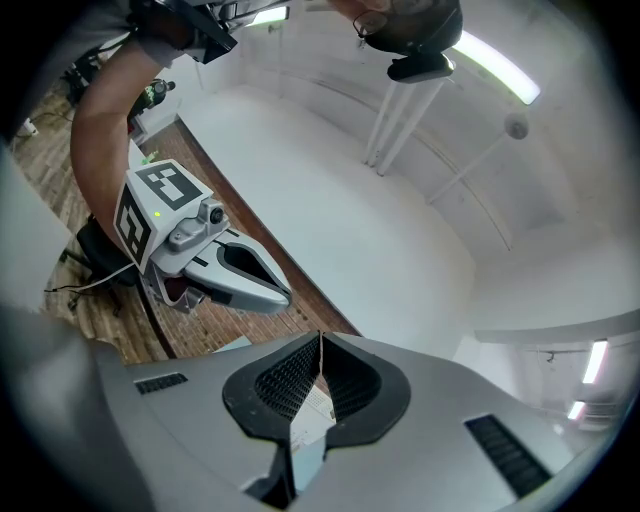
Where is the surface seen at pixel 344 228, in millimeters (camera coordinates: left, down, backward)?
(-193, -245, -1237)

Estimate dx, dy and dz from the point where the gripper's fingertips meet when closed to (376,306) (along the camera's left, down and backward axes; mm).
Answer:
(-432, 321, -996)

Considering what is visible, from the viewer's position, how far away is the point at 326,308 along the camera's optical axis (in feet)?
3.91

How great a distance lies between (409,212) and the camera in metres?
1.40

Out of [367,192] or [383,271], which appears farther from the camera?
[367,192]

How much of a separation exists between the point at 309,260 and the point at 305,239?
0.17 metres

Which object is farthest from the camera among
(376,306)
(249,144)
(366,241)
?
(249,144)

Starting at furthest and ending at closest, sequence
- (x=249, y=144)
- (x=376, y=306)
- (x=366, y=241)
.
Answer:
(x=249, y=144)
(x=366, y=241)
(x=376, y=306)

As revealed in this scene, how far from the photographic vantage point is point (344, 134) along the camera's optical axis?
161.2cm

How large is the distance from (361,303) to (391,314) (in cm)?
27.7

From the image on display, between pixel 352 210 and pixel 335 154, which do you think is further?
pixel 335 154

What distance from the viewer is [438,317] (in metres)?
1.16

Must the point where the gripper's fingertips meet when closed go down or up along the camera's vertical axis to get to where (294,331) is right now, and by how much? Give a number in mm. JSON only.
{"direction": "down", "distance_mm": 523}

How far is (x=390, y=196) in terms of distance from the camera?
4.654 ft

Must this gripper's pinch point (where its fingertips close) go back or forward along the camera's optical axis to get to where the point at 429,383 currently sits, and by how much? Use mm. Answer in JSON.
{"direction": "back", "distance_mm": 65}

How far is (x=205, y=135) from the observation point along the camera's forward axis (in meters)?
1.39

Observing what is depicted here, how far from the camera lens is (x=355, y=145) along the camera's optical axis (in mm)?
1575

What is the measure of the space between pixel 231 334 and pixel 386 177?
2.13 meters

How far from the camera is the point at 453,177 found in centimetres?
113.5

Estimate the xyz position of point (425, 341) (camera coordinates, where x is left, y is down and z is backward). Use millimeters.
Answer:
(-916, 734, -1081)

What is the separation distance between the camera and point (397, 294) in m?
1.15

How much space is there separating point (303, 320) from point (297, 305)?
5.04 inches

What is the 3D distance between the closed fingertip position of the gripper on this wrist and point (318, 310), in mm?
1135

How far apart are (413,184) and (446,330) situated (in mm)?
1614

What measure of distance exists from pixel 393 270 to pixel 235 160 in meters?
1.88

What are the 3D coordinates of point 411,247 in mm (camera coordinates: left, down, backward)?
(-841, -98, -1292)

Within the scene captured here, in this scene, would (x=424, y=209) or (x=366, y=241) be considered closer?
(x=366, y=241)
